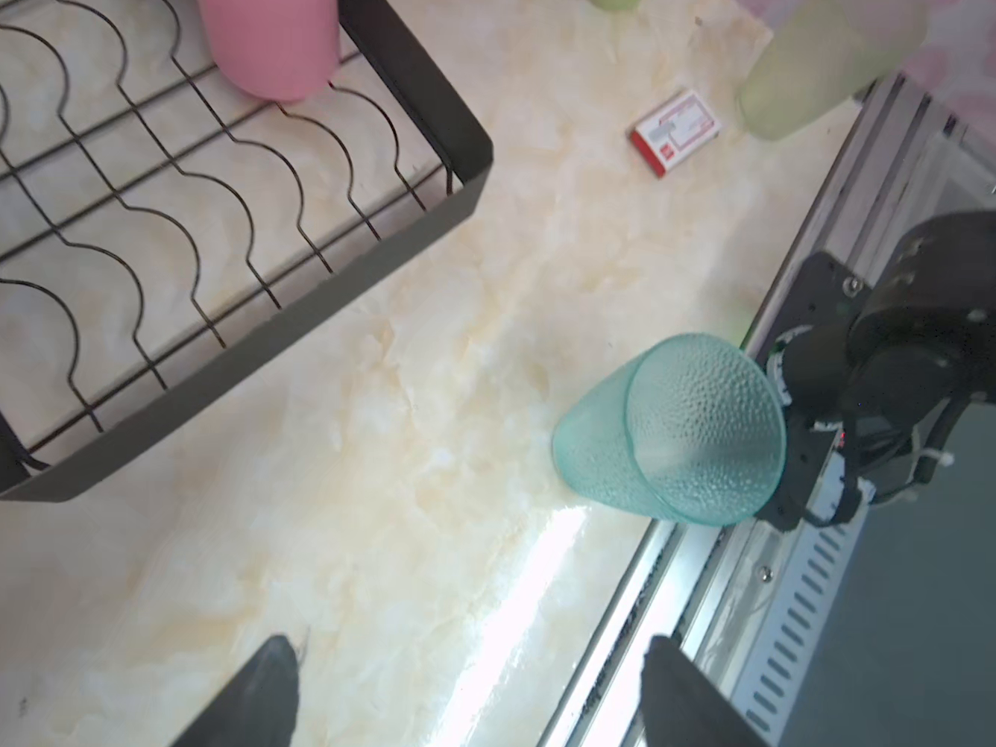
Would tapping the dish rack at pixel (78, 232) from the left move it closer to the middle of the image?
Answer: Yes.
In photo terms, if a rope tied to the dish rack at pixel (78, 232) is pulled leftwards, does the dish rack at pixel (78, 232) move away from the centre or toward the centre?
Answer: Away from the centre.
